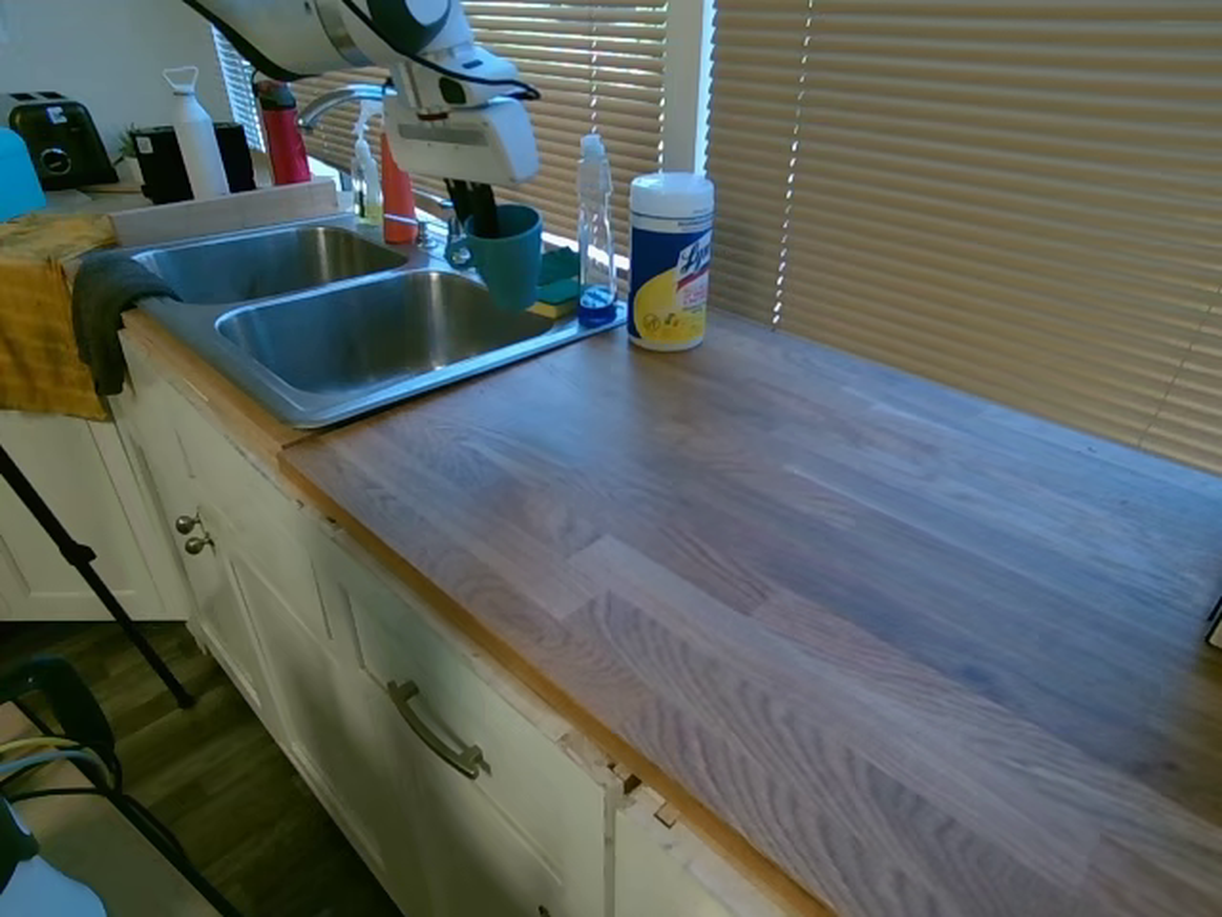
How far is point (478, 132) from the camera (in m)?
0.726
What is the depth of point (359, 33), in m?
0.600
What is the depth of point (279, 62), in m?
0.637
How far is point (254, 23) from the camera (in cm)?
60.7
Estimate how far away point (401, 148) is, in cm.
81.5
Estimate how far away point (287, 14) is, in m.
0.601
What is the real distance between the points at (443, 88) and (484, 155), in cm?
6.8
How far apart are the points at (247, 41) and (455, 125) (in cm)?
19.1
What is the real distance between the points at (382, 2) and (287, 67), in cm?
11.9
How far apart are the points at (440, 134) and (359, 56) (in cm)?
14.5
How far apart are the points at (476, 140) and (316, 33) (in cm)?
16.8
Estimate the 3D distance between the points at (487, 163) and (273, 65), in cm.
19.8
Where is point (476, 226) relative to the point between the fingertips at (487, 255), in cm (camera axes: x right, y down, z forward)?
-0.7, -2.1, -3.6
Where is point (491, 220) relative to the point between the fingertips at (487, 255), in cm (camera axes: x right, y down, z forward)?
0.9, -2.9, -3.2
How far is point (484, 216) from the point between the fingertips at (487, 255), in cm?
5.3
